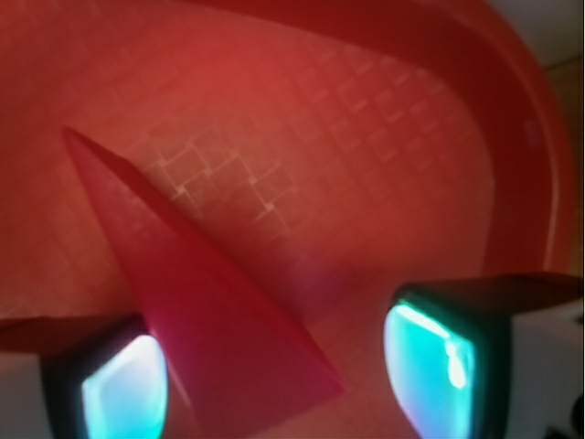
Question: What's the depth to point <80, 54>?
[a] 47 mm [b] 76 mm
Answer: [b] 76 mm

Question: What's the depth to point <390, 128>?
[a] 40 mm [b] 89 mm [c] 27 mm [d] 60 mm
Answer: [b] 89 mm

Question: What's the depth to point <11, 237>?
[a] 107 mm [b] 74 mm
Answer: [b] 74 mm

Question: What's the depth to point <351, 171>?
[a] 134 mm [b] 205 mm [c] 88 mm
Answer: [c] 88 mm

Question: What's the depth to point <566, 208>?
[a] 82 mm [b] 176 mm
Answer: [a] 82 mm

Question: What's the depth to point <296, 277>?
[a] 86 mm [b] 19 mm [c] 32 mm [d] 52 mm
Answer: [a] 86 mm

